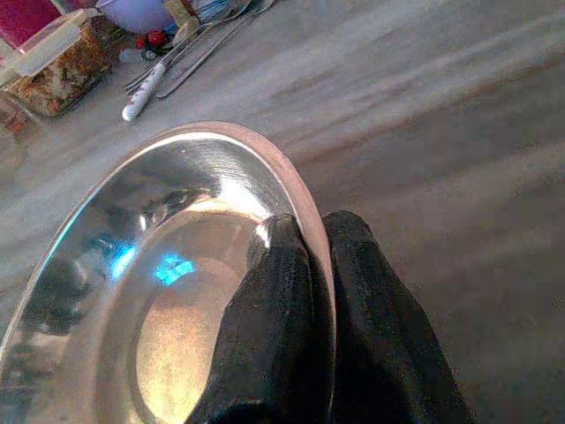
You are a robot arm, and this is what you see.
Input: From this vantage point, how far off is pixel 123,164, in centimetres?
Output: 15.8 centimetres
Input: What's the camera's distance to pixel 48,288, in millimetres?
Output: 165 millimetres
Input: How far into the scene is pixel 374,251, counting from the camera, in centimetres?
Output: 7.7 centimetres
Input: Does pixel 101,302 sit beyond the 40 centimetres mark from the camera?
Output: no
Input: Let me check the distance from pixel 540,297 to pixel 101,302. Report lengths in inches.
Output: 6.7 inches
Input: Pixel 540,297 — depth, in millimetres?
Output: 85 millimetres
